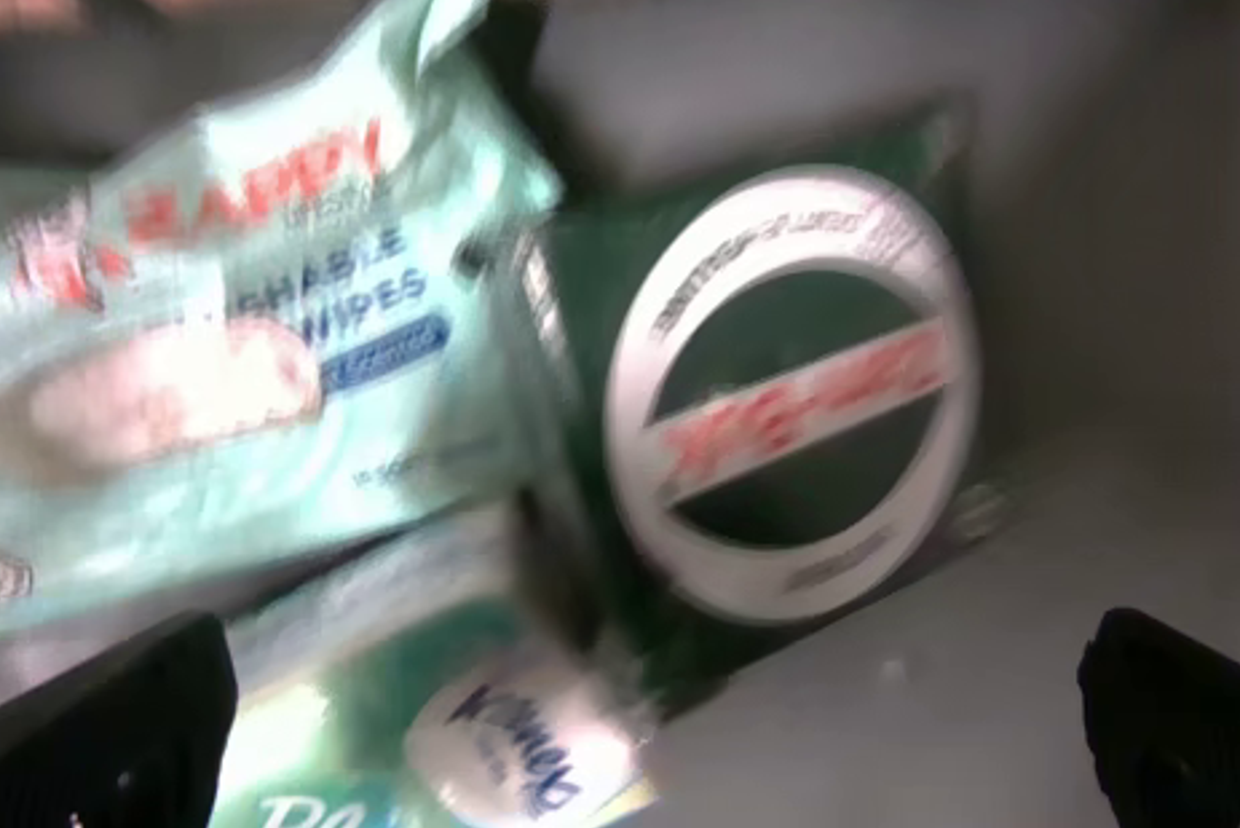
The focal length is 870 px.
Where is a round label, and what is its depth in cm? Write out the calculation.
Position in the image: (818, 229)
Endpoints: (791, 170), (791, 620)
Size in the image = 620 - 170 = 450 px
Physical size ≈ 5.9 cm
Depth = focal length * physical size / size in the image = 870 * 5.9 / 450 = 11.4 cm
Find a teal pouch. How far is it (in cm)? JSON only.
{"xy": [145, 389], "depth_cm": 11.2}
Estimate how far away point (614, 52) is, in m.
0.135
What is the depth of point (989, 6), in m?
0.140
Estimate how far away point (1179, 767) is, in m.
0.079
